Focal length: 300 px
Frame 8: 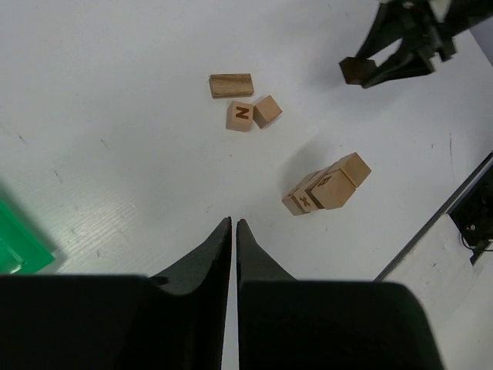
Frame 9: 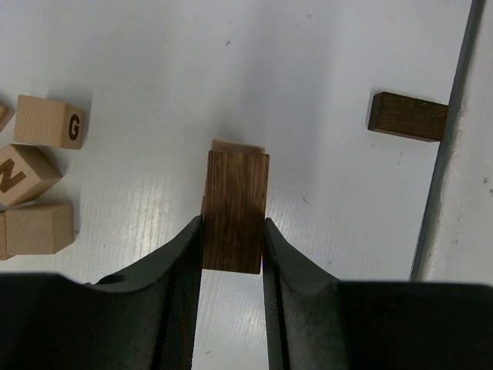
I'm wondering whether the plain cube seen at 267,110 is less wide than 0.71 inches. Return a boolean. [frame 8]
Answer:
false
